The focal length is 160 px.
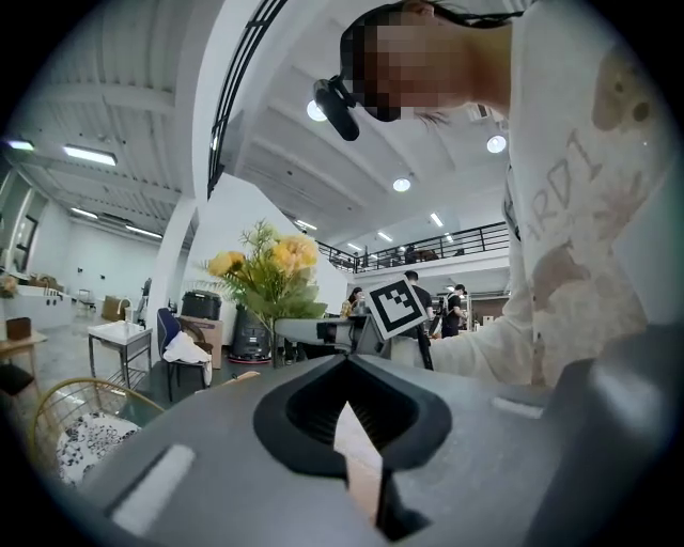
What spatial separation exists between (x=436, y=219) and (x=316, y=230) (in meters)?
6.376

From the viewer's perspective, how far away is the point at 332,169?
17.298ft

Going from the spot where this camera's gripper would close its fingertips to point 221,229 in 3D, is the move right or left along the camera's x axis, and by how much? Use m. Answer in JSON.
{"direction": "left", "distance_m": 2.462}

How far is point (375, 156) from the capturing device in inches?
181.57

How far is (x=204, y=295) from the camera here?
1897 millimetres

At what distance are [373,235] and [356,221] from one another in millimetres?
1238

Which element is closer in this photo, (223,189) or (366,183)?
(223,189)

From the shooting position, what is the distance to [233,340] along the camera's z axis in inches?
83.92

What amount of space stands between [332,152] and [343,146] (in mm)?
416

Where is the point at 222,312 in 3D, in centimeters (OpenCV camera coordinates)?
(-223.3, 70.2, 255.1)

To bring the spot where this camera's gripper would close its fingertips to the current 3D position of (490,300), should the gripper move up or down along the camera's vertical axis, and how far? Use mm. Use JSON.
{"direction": "down", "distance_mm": 1218}

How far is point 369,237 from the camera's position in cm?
858.5

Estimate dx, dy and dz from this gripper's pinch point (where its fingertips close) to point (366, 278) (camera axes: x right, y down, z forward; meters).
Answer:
(0.899, 0.087, 6.237)

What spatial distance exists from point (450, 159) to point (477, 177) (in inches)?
45.97

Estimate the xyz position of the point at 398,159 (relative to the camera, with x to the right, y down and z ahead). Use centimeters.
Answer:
(184.1, -387.1, 458.6)

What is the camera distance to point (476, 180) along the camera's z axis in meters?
4.138

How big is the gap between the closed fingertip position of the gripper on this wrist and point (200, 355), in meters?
1.691

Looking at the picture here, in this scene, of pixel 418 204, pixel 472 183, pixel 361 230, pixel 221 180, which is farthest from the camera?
pixel 361 230

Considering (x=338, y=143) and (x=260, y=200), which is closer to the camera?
(x=260, y=200)

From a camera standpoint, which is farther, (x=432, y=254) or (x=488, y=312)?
(x=488, y=312)

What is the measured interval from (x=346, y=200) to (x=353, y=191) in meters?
0.582

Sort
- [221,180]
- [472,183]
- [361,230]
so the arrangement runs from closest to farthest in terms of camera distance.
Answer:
[221,180] → [472,183] → [361,230]

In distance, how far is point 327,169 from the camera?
5287mm

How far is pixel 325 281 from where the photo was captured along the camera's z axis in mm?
4486

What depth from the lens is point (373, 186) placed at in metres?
5.886

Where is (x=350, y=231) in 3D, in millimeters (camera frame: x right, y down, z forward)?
(359, -2301, 8325)

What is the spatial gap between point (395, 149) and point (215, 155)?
4888 mm
